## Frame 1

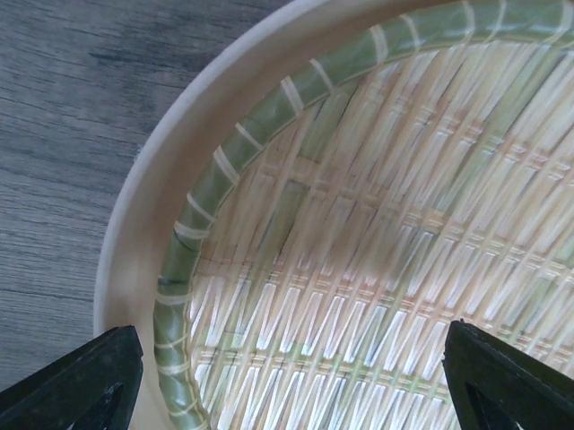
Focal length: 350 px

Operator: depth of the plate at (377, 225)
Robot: 10.0 centimetres
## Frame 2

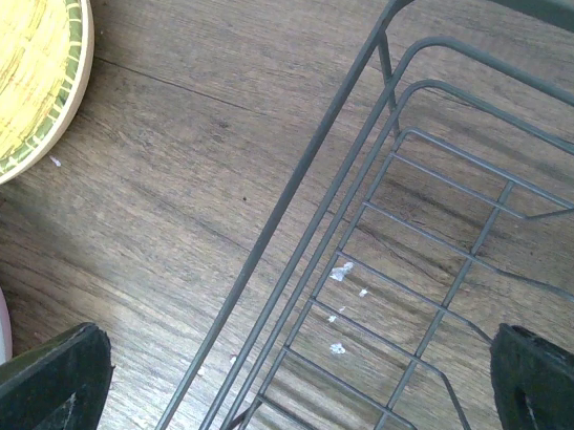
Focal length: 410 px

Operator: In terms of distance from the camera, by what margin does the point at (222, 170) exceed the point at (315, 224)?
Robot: 9.3 centimetres
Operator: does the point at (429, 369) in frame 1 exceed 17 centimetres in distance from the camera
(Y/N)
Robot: N
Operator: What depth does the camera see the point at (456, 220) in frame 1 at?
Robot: 10.2 centimetres
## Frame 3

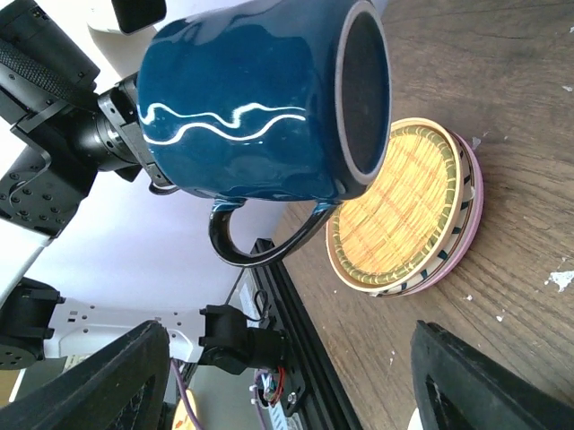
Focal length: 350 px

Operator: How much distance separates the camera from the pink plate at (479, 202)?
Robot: 31.4 centimetres
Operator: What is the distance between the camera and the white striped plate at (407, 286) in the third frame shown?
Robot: 33.5 centimetres
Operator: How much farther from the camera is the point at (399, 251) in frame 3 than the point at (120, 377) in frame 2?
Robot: 8.9 centimetres
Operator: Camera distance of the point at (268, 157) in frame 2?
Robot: 25.1 centimetres
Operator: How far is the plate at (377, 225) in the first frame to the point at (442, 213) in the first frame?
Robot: 1.9 centimetres
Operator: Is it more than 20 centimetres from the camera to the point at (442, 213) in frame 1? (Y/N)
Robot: N
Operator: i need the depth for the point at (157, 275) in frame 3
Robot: 80.6 centimetres
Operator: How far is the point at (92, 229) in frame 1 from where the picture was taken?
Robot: 14.0 centimetres
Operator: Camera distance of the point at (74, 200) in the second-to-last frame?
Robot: 27.8 centimetres
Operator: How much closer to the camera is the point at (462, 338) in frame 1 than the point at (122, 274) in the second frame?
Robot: 18.3 centimetres
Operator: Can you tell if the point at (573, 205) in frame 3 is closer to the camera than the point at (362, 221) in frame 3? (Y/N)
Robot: Y
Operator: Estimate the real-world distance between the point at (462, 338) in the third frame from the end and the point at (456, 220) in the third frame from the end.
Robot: 3.4 centimetres
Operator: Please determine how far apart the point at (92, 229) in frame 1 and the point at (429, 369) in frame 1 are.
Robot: 13.6 centimetres
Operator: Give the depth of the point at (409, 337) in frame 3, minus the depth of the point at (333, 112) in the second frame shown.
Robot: 24.5 centimetres
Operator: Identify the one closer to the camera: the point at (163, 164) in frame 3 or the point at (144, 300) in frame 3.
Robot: The point at (163, 164) in frame 3
